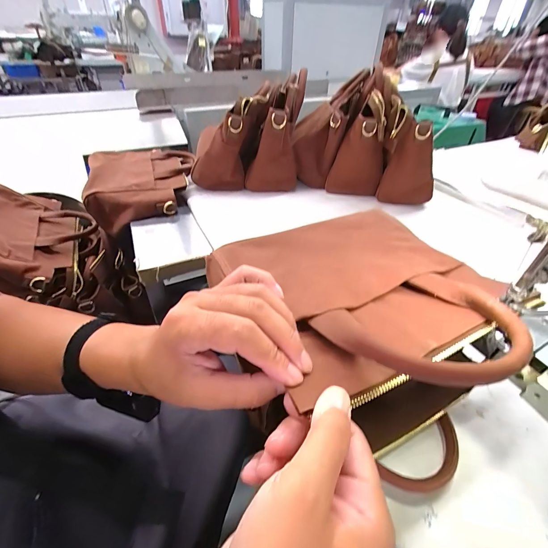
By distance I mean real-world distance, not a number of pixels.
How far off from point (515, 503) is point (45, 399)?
0.554 m

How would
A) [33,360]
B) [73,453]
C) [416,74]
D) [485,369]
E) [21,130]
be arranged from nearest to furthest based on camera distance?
[485,369] → [33,360] → [73,453] → [21,130] → [416,74]

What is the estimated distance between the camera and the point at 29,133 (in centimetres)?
141.6

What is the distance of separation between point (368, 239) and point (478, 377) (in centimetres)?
20.2

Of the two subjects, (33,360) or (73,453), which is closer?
(33,360)

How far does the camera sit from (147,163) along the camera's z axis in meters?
0.721

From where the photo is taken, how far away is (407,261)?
304 millimetres

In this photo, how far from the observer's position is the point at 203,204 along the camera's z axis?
0.679m

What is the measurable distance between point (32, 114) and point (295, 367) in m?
1.833

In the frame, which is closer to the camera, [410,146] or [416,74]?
[410,146]

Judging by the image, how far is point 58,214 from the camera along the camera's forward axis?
2.225ft

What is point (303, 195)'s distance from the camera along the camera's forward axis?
68.8 cm

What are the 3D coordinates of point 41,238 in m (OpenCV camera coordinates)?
(-0.471, -0.071, 0.601)

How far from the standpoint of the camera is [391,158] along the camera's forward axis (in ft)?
2.024

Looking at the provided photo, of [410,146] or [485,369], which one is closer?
[485,369]

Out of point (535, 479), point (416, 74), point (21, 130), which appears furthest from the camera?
point (416, 74)

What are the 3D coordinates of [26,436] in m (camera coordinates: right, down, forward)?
(-0.286, 0.188, 0.344)

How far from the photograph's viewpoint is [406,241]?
1.098 feet

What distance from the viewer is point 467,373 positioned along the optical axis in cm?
17.0

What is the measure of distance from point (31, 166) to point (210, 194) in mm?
1368

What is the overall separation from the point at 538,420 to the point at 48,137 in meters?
1.959

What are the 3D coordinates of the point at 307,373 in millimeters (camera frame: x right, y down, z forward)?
(22, 66, 196)

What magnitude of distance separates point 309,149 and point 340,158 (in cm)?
7.1
